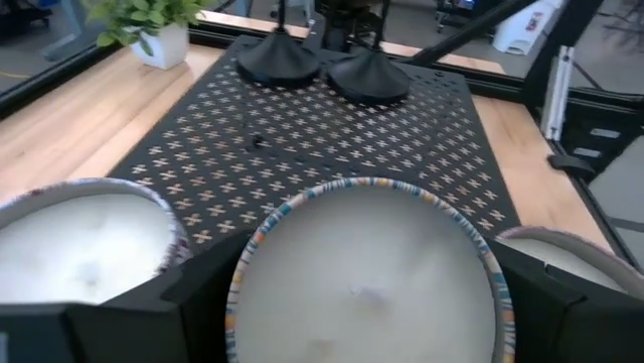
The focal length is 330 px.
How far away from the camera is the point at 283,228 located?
7.7 cm

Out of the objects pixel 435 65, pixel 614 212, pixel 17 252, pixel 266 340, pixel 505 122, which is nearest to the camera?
pixel 266 340

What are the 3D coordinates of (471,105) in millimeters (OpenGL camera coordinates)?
(121, 65, -268)

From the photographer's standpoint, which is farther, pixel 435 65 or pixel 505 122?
pixel 435 65

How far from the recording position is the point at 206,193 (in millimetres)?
164

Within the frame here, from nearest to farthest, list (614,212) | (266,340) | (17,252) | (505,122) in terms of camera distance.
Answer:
(266,340) < (17,252) < (505,122) < (614,212)

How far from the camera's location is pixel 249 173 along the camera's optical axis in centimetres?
17.8

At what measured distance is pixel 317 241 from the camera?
0.254 ft

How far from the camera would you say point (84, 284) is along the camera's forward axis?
95mm

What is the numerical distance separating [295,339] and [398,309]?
24mm

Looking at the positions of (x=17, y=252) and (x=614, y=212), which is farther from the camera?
(x=614, y=212)

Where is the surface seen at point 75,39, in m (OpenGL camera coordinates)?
(-1.808, 1.051, -2.342)

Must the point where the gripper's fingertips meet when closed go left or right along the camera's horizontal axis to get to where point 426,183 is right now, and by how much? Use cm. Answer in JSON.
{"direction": "right", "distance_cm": 4.9}

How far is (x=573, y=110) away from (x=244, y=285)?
71.8 cm

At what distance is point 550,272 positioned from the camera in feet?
0.234

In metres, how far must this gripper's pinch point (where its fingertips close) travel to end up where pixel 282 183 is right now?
0.077

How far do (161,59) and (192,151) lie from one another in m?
0.408

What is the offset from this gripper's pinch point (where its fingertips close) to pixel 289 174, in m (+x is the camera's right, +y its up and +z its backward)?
(-0.030, 0.024, -0.072)

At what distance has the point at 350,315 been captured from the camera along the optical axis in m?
0.074

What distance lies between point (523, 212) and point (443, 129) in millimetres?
231

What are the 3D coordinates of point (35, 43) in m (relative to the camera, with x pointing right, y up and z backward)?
(-2.075, 1.009, -2.318)

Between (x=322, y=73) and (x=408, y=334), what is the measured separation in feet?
0.791

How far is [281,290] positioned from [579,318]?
0.188 ft

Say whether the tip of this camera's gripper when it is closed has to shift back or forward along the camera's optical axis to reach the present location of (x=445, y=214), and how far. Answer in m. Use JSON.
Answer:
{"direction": "back", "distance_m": 0.030}

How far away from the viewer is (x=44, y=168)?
344mm

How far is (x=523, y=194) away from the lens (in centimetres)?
41.5
